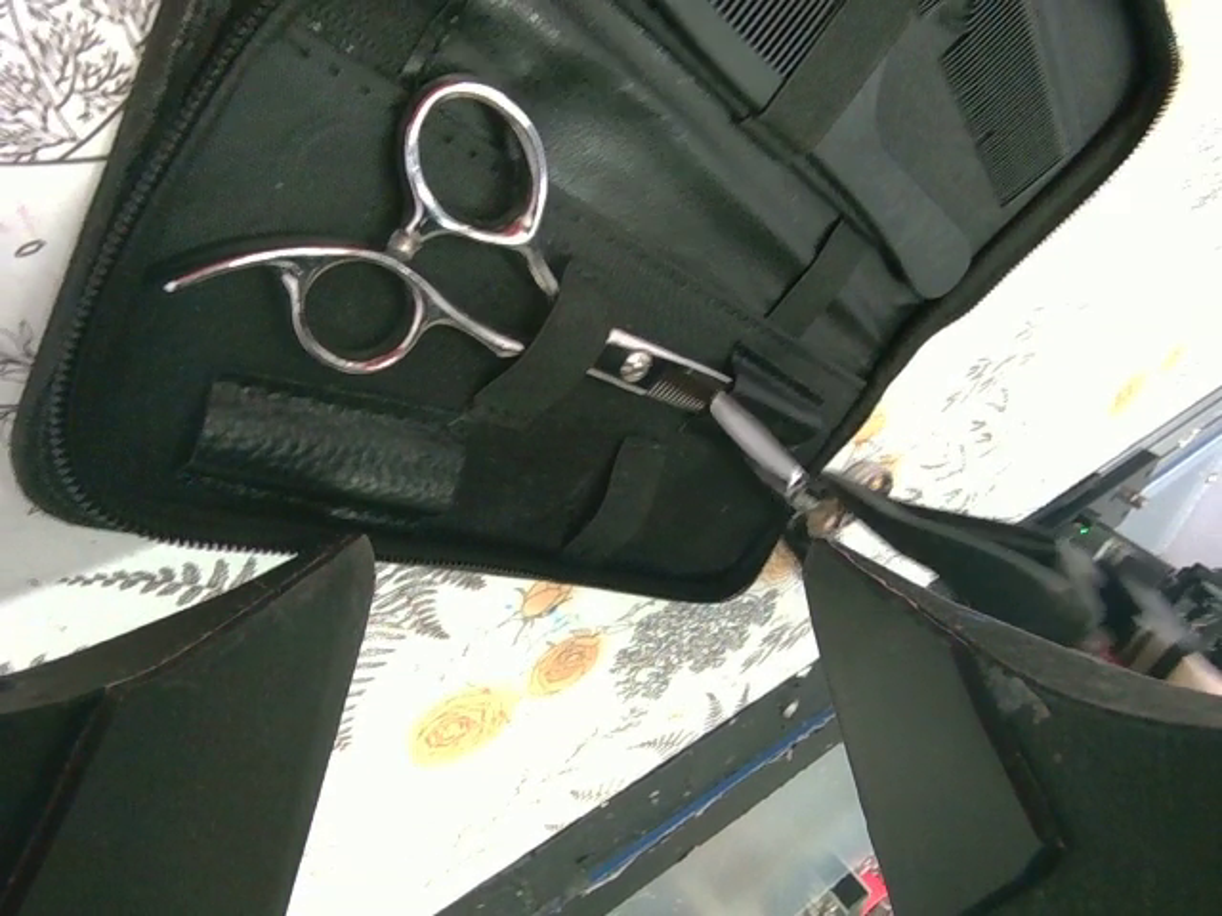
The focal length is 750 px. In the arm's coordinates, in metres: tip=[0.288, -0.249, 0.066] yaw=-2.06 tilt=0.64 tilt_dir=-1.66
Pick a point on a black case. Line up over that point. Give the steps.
Black case: at (795, 186)
Spot straight below the gripper: (498, 461)
Offset right in the image: about 0.083 m
Offset up in the image: about 0.051 m
Image right, in the arm's axes = (cos(yaw), sin(yaw)) = (cos(-2.06), sin(-2.06)) = (-0.470, -0.883)
Image up, in the arm's axes = (-sin(yaw), cos(yaw)) = (0.883, -0.470)
Move = offset right * image right + offset up * image up = 0.083 * (-0.470, -0.883) + 0.051 * (0.883, -0.470) = (0.006, -0.097) m
New position = tip + move = (0.288, -0.249) + (0.006, -0.097) = (0.294, -0.346) m
Length of the move = sqrt(0.006^2 + (-0.097)^2) = 0.097 m
Lined up already (within 0.02 m)? 0.097 >= 0.02, so no
